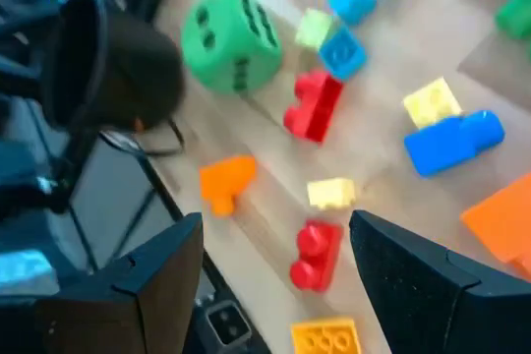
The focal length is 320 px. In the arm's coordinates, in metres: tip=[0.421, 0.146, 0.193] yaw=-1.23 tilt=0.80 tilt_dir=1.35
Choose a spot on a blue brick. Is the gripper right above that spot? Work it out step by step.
Blue brick: at (451, 144)
Where the gripper would land: (428, 205)
Gap right in the picture ≈ 0.022 m
Gap up in the picture ≈ 0.045 m
Picture right, in the arm's axes = (cos(yaw), sin(yaw)) = (cos(-1.23), sin(-1.23)) = (0.334, -0.942)
Picture up, in the arm's axes = (-sin(yaw), cos(yaw)) = (0.942, 0.334)
Move = gap right * picture right + gap up * picture up = 0.022 * (0.334, -0.942) + 0.045 * (0.942, 0.334) = (0.050, -0.006) m
Goal = tip + move = (0.421, 0.146) + (0.050, -0.006) = (0.471, 0.140) m
Distance to move = sqrt(0.050^2 + (-0.006)^2) = 0.050 m
Lined up (within 0.02 m)? 0.050 >= 0.02, so no
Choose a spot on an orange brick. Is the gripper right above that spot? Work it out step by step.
Orange brick: at (521, 220)
Where the gripper would land: (428, 205)
Gap right in the picture ≈ 0.060 m
Gap up in the picture ≈ -0.007 m
Picture right, in the arm's axes = (cos(yaw), sin(yaw)) = (cos(-1.23), sin(-1.23)) = (0.334, -0.942)
Picture up, in the arm's axes = (-sin(yaw), cos(yaw)) = (0.942, 0.334)
Move = gap right * picture right + gap up * picture up = 0.060 * (0.334, -0.942) + (-0.007) * (0.942, 0.334) = (0.013, -0.059) m
Goal = tip + move = (0.421, 0.146) + (0.013, -0.059) = (0.434, 0.087) m
Distance to move = sqrt(0.013^2 + (-0.059)^2) = 0.060 m
Lined up (within 0.02 m)? 0.060 >= 0.02, so no
